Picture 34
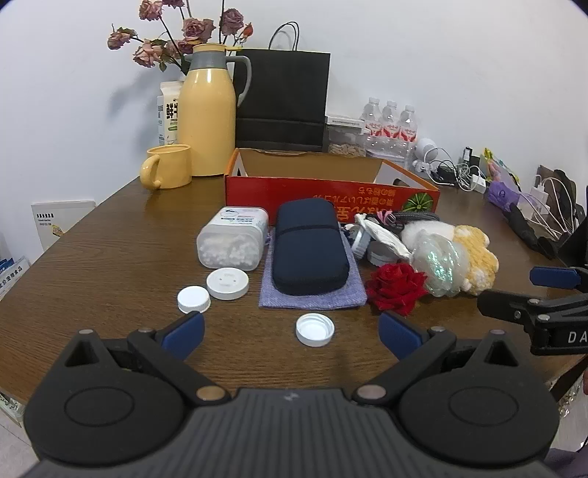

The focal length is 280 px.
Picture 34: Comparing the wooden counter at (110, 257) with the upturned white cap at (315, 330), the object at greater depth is the wooden counter.
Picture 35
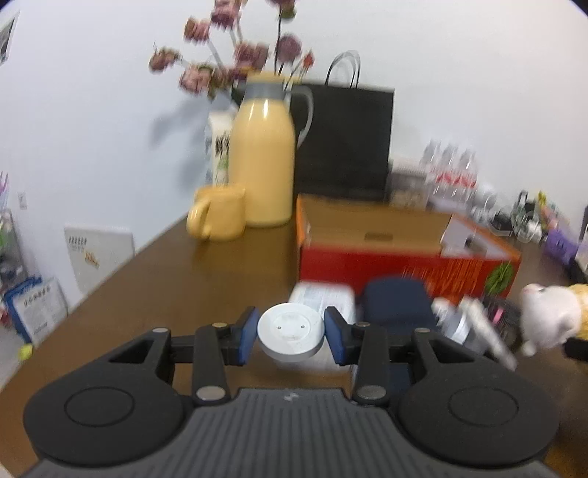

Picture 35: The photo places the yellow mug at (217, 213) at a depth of 0.46 meters.
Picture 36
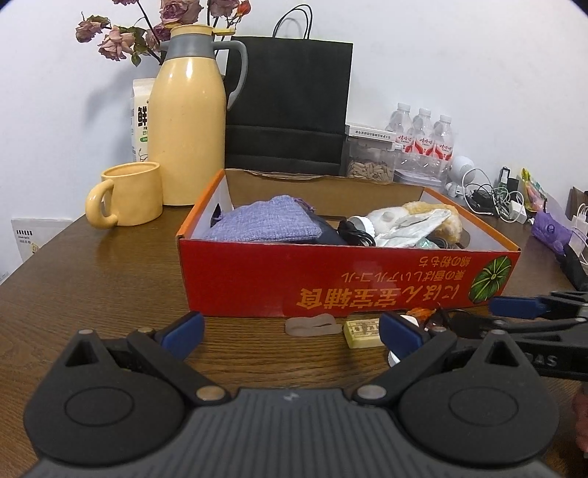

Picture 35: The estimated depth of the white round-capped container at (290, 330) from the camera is 0.13 meters.
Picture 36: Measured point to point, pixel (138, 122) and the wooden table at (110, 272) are 0.34 meters apart.
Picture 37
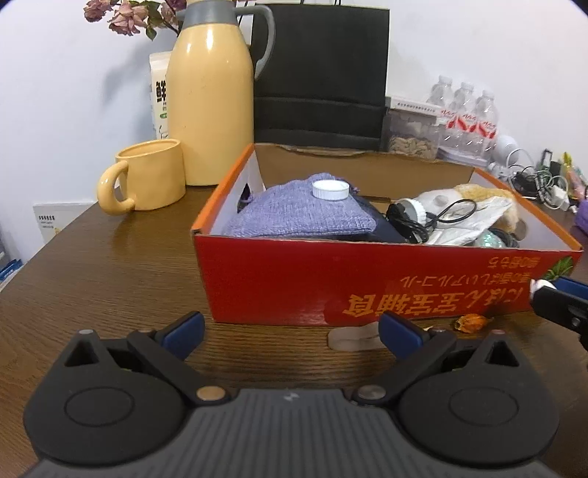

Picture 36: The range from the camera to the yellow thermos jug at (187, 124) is 0.37 meters.
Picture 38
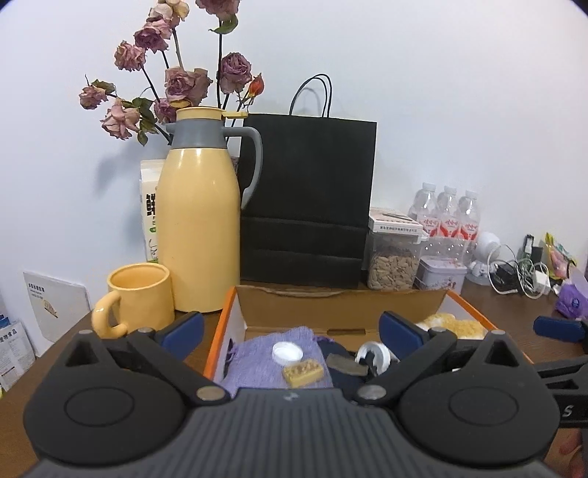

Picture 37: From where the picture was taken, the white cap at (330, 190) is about 0.21 meters away.
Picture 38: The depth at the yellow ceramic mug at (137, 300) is 0.31 meters.
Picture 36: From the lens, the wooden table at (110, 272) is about 0.25 meters away.
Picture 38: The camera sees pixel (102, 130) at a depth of 0.58 meters.
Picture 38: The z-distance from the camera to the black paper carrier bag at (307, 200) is 0.51 meters.
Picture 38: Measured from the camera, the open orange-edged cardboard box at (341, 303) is 0.37 meters away.
